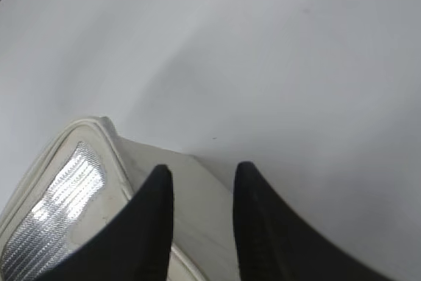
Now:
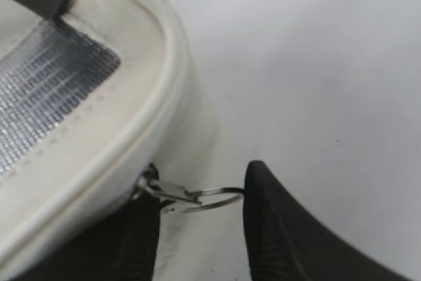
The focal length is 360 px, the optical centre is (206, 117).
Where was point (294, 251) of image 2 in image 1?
on the gripper
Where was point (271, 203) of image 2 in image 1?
on the gripper
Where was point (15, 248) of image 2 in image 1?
out of view
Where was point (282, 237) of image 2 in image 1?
on the gripper
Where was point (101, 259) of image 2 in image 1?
on the gripper
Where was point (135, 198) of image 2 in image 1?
on the gripper
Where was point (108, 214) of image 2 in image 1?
on the gripper
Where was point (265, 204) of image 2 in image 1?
on the gripper
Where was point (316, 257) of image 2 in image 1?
on the gripper
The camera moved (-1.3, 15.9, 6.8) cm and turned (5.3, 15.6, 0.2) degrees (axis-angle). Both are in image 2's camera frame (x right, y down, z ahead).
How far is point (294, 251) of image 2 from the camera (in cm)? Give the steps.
In image 1: it moves with the camera, so can't triangulate
Estimated depth: about 7.1 cm
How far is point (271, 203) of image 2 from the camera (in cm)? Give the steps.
In image 1: it moves with the camera, so can't triangulate
Estimated depth: about 9.0 cm
